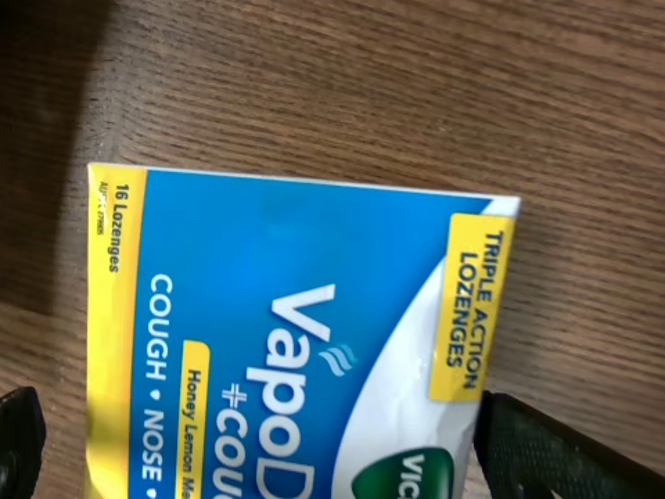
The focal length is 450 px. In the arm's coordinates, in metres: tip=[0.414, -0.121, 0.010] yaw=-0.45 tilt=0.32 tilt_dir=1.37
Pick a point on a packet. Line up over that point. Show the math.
Packet: at (294, 295)
Spot straight below the gripper: (269, 412)
Offset right in the image ~ 0.005 m
Offset up in the image ~ 0.027 m
Image right, in the arm's axes = (cos(yaw), sin(yaw)) = (cos(-0.45), sin(-0.45)) = (0.900, -0.435)
Image up, in the arm's axes = (-sin(yaw), cos(yaw)) = (0.435, 0.900)
Move = offset right * image right + offset up * image up = 0.005 * (0.900, -0.435) + 0.027 * (0.435, 0.900) = (0.016, 0.022) m
Goal = tip + move = (0.414, -0.121) + (0.016, 0.022) = (0.430, -0.099) m
Length of the move = sqrt(0.016**2 + 0.022**2) = 0.027 m
Lined up to begin with (within 0.02 m)? 0.027 >= 0.02, so no
